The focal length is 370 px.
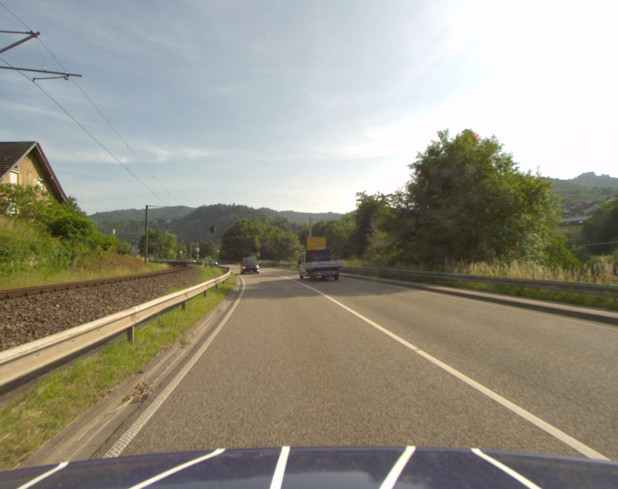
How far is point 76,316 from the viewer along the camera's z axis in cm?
788

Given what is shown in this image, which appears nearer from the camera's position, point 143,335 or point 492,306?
point 143,335

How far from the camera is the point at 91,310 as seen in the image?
28.3 feet

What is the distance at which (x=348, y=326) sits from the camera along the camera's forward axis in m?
9.20

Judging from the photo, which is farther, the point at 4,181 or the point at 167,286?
the point at 4,181

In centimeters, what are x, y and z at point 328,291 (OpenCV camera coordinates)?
(93, 247, 1928)

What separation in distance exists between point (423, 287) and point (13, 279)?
20.1m

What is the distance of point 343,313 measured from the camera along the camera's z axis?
11425 mm

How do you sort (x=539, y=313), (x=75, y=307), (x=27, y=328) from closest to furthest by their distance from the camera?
(x=27, y=328), (x=75, y=307), (x=539, y=313)

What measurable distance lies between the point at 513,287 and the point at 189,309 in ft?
36.5

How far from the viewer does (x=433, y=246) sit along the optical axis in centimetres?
2433

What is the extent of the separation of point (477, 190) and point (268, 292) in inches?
512

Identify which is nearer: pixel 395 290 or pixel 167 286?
pixel 167 286

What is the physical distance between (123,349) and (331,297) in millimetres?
10932

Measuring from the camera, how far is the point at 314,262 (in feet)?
85.6

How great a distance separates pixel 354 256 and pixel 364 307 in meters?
34.4

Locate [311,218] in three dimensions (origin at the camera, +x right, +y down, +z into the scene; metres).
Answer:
(0.16, -4.12, 61.30)

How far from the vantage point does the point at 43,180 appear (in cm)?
3390

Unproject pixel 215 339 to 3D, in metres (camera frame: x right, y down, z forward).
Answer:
(-2.11, 2.11, 8.00)

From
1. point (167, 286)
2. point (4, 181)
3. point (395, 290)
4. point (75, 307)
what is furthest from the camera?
point (4, 181)

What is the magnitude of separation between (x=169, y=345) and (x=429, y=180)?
2154cm

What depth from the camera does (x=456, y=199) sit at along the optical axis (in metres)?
22.9

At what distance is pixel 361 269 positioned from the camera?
31.5m
